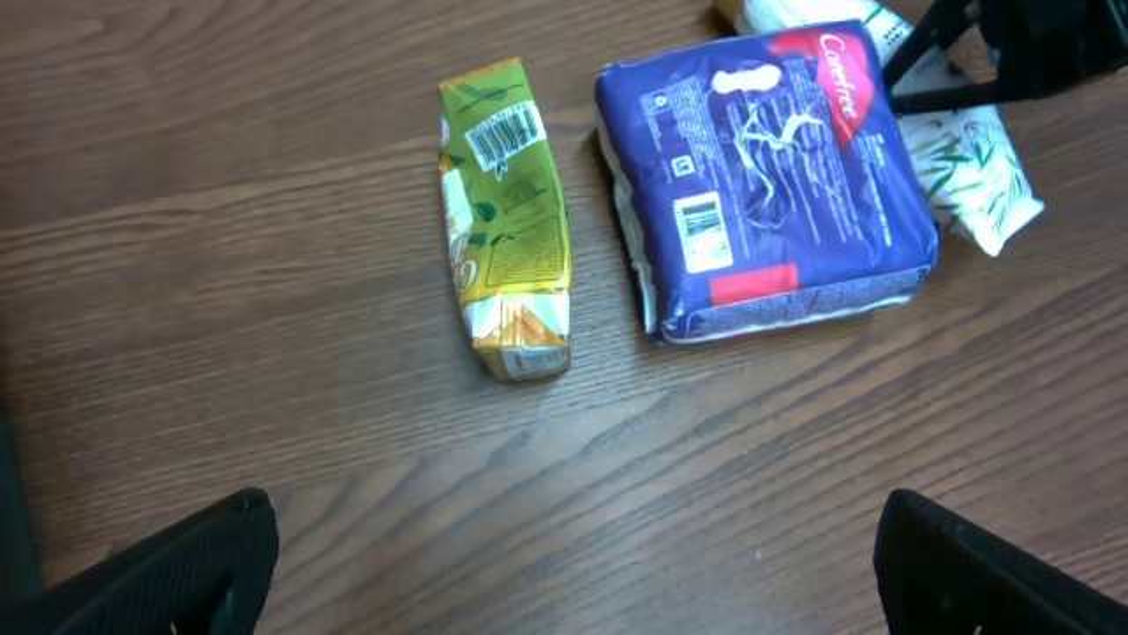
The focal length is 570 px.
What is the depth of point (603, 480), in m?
0.262
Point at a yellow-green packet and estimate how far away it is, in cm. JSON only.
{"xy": [503, 193], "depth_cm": 25.0}
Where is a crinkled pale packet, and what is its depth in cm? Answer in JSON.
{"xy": [984, 203], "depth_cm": 26.5}
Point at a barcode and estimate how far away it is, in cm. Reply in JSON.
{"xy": [512, 131], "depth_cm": 24.3}
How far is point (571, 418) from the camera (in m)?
0.269
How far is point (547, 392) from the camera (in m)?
0.272
